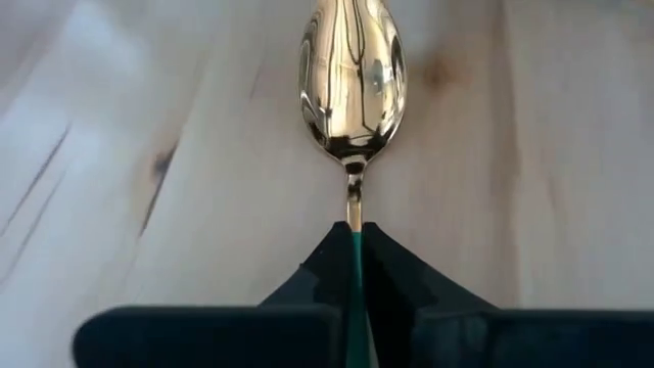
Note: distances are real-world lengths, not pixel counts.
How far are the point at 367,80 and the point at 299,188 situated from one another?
0.04 meters

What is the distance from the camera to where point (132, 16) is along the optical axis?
0.542 ft

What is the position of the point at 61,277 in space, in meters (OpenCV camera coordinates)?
(-0.090, 0.032, 0.112)

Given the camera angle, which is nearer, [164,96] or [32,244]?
[32,244]

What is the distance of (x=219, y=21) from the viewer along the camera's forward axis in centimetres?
15.8

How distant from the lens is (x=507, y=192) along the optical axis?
4.32 inches

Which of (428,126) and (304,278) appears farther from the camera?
(428,126)

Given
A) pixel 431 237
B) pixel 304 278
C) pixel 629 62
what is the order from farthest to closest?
1. pixel 629 62
2. pixel 431 237
3. pixel 304 278

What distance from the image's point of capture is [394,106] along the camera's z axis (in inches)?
4.41

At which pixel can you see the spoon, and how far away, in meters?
(352, 76), 0.109 meters

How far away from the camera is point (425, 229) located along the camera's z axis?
107 millimetres

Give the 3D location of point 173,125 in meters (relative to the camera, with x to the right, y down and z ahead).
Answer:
(-0.062, -0.023, 0.135)

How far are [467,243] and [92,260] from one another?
125 mm

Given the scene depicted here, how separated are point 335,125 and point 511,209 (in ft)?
0.21

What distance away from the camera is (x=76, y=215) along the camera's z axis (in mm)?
121

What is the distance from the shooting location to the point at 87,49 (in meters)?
0.16

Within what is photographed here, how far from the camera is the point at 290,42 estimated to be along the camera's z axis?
14.7 centimetres

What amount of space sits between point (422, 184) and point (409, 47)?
63 mm
